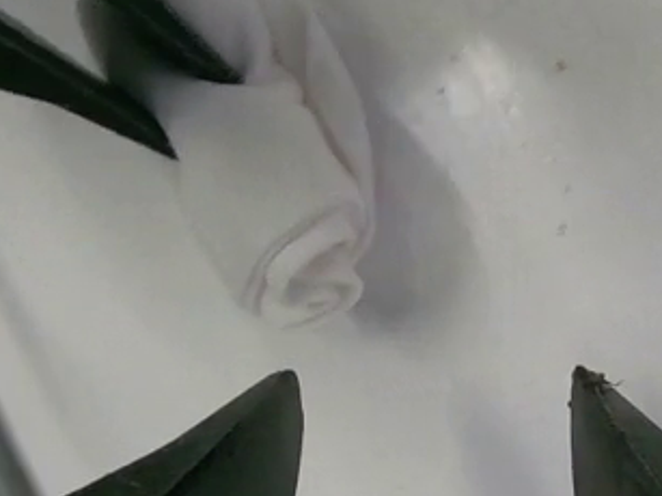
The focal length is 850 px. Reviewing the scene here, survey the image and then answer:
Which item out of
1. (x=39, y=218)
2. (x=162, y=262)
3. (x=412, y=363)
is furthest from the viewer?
(x=39, y=218)

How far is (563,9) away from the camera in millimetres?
200

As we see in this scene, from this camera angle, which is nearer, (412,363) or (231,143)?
(231,143)

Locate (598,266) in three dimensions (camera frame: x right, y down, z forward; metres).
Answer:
(0.066, 0.004, 0.205)

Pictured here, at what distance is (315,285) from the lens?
0.205 m

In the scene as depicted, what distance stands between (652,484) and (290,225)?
0.394ft

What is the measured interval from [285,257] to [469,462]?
8.2 cm

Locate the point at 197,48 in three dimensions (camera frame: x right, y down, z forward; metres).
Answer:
(-0.030, -0.046, 0.204)

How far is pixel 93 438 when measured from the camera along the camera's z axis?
30.0 centimetres

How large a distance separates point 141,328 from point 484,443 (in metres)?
0.118

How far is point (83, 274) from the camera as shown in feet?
0.953

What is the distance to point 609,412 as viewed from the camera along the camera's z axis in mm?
115

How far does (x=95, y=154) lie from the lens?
279 mm

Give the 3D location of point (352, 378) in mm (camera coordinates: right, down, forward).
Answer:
(7, 38, 245)

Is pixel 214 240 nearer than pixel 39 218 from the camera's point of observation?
Yes

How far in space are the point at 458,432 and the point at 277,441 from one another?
109 millimetres

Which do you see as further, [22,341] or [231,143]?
[22,341]

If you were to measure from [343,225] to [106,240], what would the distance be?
11.1 cm

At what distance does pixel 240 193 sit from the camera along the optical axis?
7.94 inches

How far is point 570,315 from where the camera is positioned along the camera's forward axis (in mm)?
210

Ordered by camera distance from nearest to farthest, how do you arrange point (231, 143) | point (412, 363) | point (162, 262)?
point (231, 143), point (412, 363), point (162, 262)

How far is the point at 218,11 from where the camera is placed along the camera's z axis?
0.697 feet

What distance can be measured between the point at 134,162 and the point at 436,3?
10.9 centimetres
